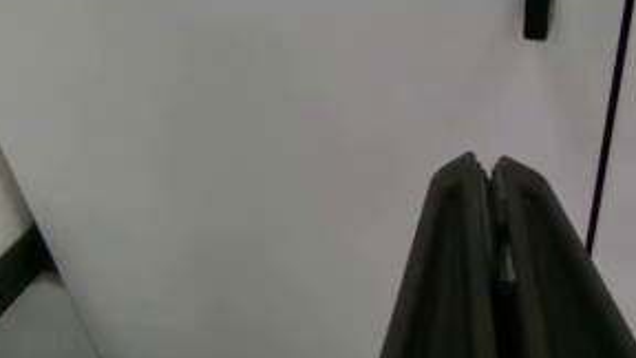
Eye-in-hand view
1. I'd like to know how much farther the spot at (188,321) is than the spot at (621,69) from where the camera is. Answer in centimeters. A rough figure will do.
24 centimetres farther.
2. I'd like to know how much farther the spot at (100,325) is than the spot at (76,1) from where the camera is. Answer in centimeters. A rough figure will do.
20 centimetres farther.
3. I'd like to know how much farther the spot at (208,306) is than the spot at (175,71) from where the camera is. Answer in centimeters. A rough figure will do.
13 centimetres farther.
